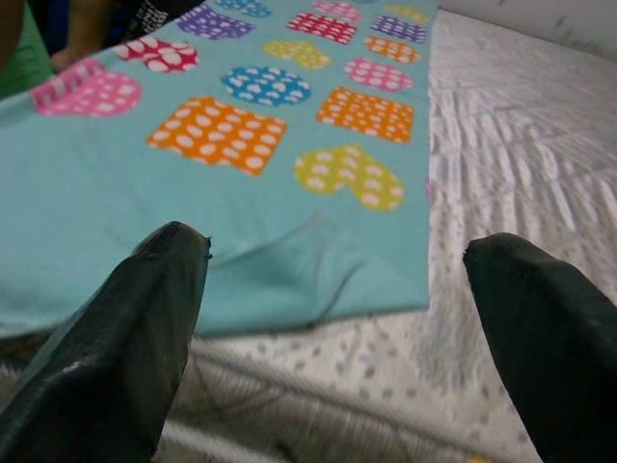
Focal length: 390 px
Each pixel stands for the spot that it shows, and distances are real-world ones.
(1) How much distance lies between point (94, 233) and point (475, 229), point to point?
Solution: About 37.4 cm.
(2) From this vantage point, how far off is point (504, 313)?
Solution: About 8.4 cm.
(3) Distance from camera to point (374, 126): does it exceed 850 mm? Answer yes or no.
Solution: No.
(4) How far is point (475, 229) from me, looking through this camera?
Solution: About 43.3 cm.
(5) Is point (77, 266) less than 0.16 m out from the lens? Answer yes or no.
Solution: No.
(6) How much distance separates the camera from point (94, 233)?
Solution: About 32.2 cm.
